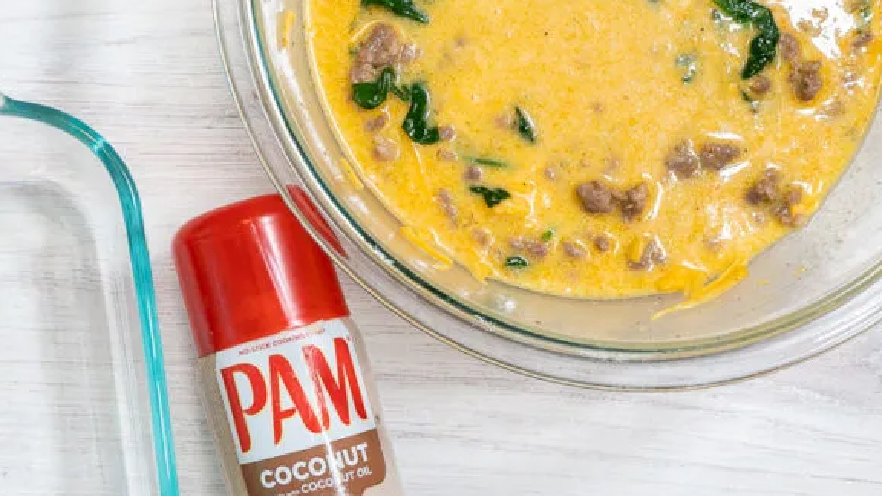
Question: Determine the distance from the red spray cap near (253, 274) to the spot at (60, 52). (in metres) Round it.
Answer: Approximately 0.11 metres.

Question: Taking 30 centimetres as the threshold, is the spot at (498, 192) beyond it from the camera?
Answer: yes

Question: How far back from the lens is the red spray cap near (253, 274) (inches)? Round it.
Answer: The red spray cap near (253, 274) sits about 19 inches away.

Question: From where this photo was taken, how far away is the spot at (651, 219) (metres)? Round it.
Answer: Estimated at 0.50 metres.

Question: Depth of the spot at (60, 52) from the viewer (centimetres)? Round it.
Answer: Close to 53 centimetres.

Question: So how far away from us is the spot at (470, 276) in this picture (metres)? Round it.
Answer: Looks like 0.50 metres.

